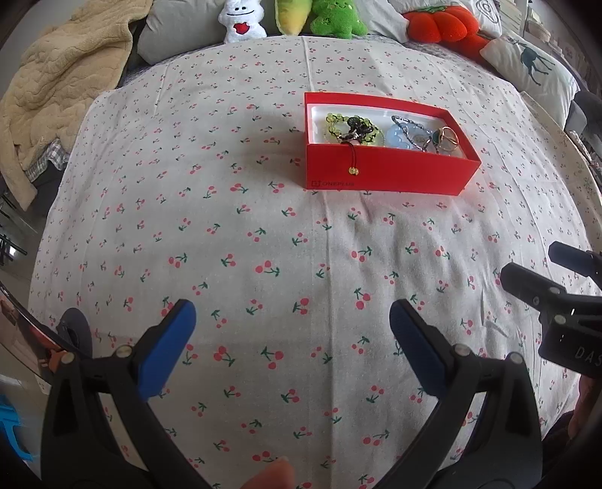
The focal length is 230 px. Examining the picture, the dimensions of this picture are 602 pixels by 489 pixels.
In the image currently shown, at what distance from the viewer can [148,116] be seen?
1.096 ft

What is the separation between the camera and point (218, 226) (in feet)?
0.65

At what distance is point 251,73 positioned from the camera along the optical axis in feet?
1.08

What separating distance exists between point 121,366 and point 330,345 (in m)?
0.13

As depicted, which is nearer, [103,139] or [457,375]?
[457,375]

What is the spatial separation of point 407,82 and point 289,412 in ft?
1.62

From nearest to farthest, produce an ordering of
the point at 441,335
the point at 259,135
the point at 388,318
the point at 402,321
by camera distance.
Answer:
1. the point at 441,335
2. the point at 402,321
3. the point at 388,318
4. the point at 259,135

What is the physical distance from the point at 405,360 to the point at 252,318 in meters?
0.12

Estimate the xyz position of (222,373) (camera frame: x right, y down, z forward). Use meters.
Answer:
(-0.049, 0.097, 0.139)

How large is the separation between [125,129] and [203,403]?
1.566ft

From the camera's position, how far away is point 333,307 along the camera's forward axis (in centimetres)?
16.2

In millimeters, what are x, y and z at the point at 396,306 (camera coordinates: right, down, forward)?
(50, 33, 99)

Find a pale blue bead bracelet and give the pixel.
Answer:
(404, 137)

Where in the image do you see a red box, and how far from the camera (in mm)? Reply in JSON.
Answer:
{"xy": [383, 169], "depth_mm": 189}

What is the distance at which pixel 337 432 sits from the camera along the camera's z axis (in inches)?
4.42

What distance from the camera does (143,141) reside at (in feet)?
0.95

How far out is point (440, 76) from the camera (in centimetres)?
32.0

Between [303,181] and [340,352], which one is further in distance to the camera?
[303,181]

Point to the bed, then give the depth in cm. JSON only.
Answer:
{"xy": [264, 233], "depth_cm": 19.2}

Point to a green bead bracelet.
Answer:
(335, 123)

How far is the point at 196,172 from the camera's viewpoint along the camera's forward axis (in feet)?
0.76
